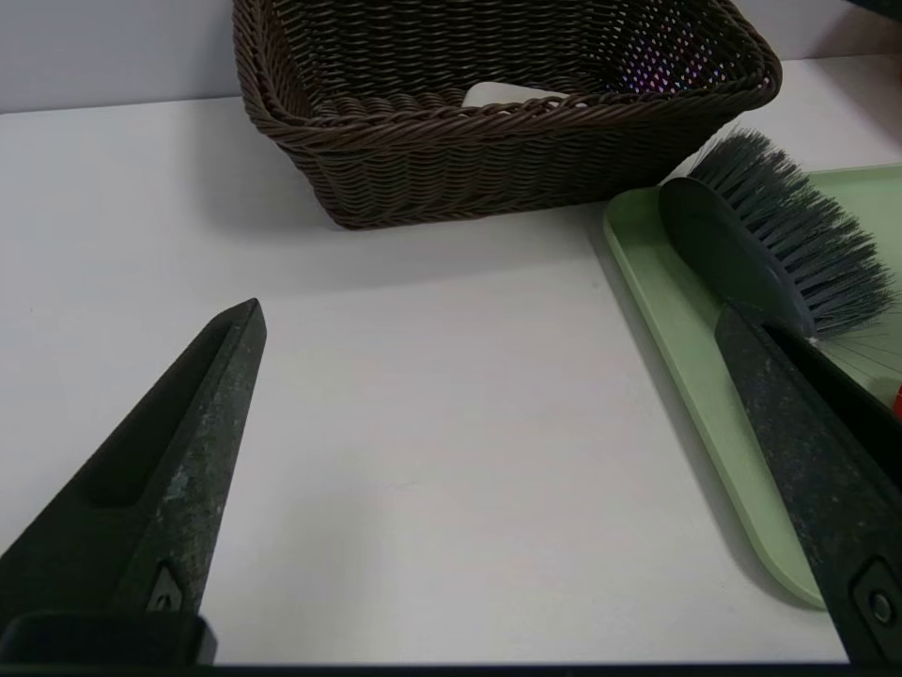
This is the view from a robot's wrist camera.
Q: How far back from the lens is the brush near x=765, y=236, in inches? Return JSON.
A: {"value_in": 12.9}
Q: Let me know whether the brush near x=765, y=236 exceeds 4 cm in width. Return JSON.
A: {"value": true}
